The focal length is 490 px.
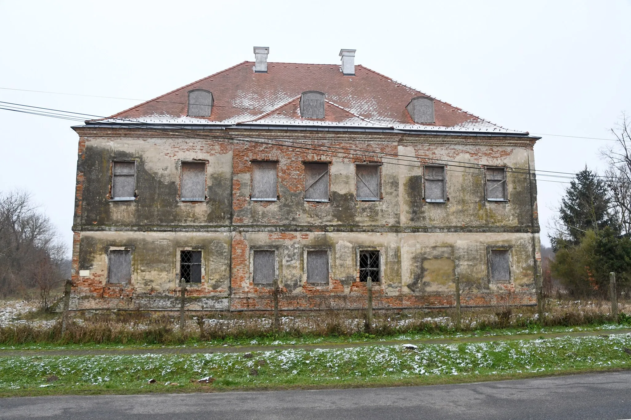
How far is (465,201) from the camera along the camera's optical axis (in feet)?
63.2

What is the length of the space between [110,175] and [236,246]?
5468 millimetres

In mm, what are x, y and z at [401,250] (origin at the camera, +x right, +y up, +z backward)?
(3227, -1518, -18547)

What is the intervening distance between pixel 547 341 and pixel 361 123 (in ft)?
34.2

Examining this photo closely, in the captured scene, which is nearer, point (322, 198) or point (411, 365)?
point (411, 365)

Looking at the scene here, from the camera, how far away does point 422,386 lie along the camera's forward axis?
8.06 meters

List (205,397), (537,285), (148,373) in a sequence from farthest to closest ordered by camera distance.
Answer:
1. (537,285)
2. (148,373)
3. (205,397)

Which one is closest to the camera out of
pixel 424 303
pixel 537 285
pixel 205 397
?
pixel 205 397

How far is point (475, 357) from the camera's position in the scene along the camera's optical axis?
9828 millimetres

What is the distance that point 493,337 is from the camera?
40.8 feet

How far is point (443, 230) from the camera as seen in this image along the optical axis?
62.1 feet

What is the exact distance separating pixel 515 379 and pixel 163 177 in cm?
1414

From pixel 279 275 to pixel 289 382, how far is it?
9.58 metres

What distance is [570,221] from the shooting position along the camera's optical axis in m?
34.8

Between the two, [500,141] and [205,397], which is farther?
[500,141]

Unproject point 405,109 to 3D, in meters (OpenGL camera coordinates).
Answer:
(3.76, 4.19, -20.55)

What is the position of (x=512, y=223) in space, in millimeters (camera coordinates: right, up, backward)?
(7736, -545, -19391)

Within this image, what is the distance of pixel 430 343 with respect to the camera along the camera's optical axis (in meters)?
11.2

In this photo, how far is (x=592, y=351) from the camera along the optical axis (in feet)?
33.8

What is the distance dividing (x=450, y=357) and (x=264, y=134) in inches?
444

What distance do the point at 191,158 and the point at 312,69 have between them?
319 inches

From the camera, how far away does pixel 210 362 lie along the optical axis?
373 inches
